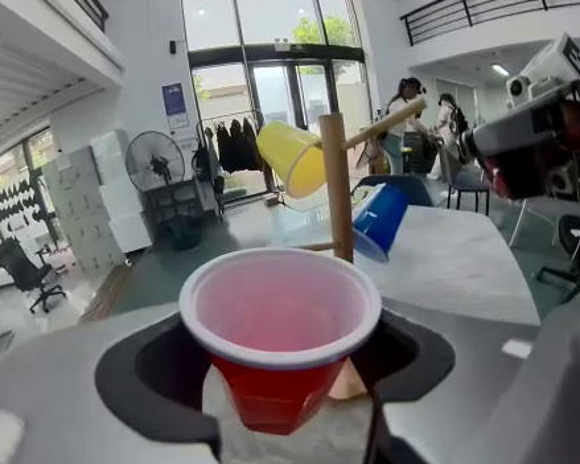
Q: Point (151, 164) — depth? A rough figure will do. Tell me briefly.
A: Point (151, 164) appears at a camera distance of 1.87 m.
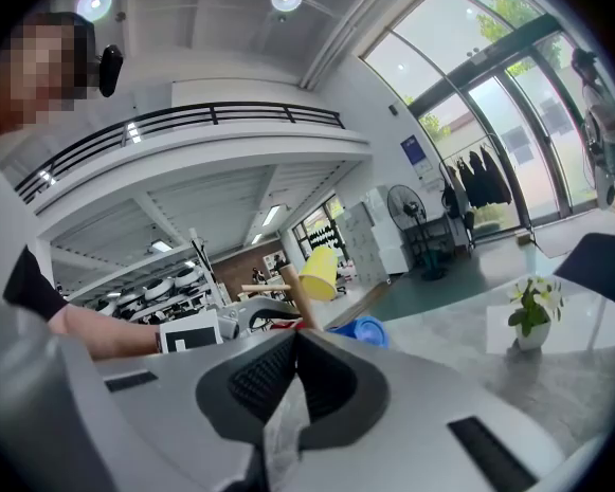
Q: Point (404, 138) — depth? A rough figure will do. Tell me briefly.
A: Point (404, 138) appears at a camera distance of 2.28 m.
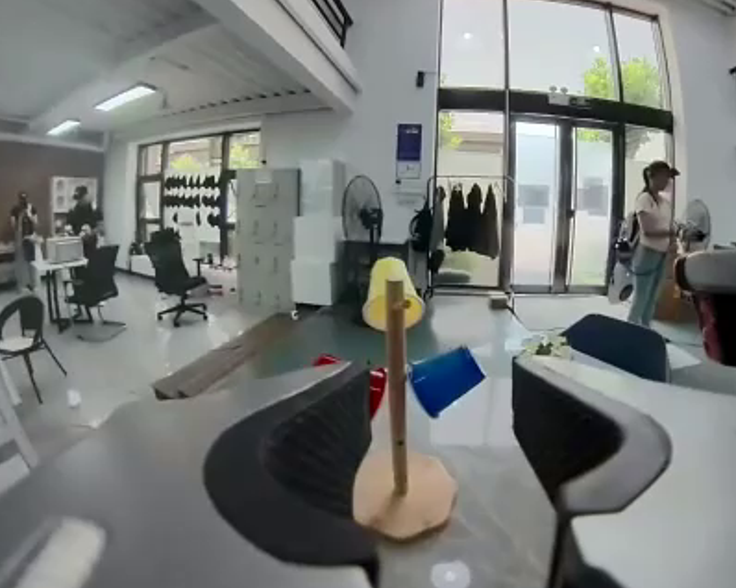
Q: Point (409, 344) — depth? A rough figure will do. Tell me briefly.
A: Point (409, 344) appears at a camera distance of 2.42 m.
